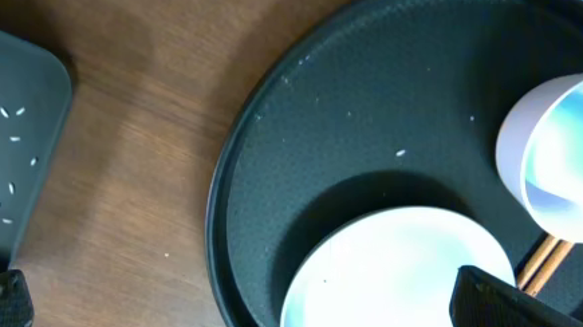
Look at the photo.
[request] Please say if the black tray located at (x=406, y=77) is on the left or right of the tool.
[reply] right
[request] How far left or right should I steer the arm to line up with the wooden chopstick located at (x=552, y=252)?
[reply] right: 10.0in
[request] Suppose you drive the end effector forward by 4.2in. Would you still come up short of the wooden chopstick located at (x=552, y=252)? Return a boolean.
[reply] true
[request] How much does the wrist need to advance for the fingertips to be even with the black tray located at (x=406, y=77)?
[reply] 8.9in
